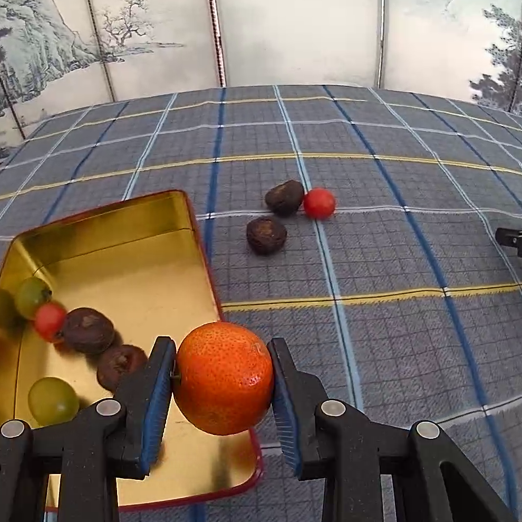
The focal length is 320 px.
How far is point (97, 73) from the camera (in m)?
1.019
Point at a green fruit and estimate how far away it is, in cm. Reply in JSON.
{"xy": [51, 400], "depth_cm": 17.4}
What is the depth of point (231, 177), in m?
0.364
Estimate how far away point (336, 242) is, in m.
0.280
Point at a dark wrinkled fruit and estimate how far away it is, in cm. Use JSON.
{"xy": [265, 234], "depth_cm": 26.7}
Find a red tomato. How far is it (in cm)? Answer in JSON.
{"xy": [318, 203], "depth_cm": 28.6}
